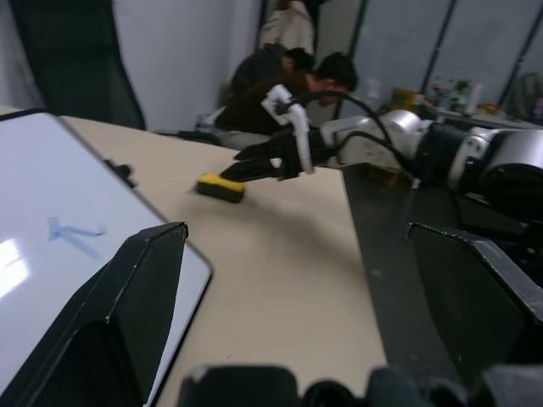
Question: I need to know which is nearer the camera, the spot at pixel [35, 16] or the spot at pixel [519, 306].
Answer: spot at pixel [519, 306]

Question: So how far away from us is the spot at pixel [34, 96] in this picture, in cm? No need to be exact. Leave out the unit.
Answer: 83

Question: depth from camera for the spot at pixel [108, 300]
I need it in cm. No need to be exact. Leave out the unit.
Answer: 6

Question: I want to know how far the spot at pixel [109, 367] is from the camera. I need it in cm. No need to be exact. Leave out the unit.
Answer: 6

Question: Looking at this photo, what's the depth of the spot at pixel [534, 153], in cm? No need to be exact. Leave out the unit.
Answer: 27

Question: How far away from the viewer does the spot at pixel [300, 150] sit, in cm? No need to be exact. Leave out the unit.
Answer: 41

